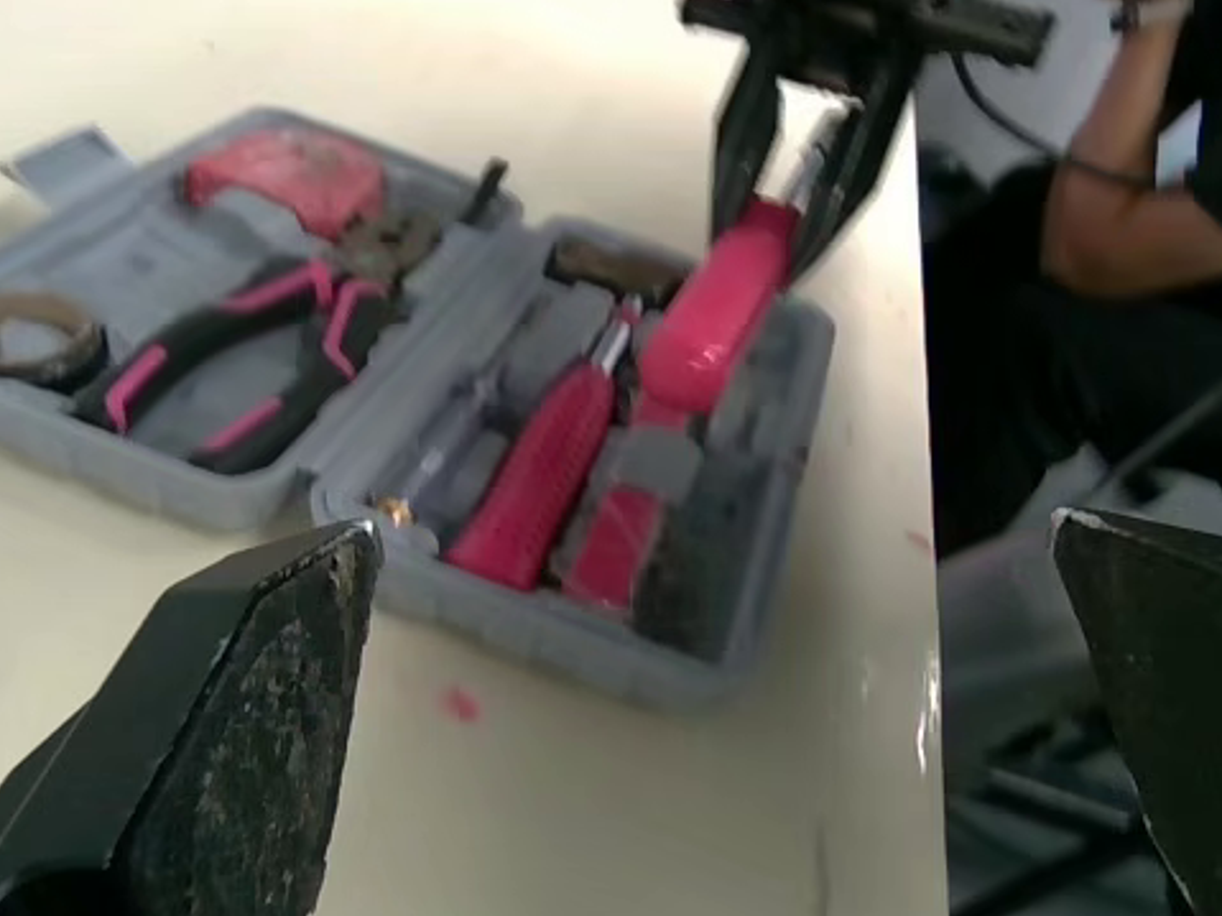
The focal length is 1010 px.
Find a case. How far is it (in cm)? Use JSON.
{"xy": [496, 330], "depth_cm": 32.8}
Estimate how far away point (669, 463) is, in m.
0.293
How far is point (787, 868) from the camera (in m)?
0.228
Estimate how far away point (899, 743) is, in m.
0.265
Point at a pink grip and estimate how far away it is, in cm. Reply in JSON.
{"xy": [700, 343], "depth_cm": 24.6}
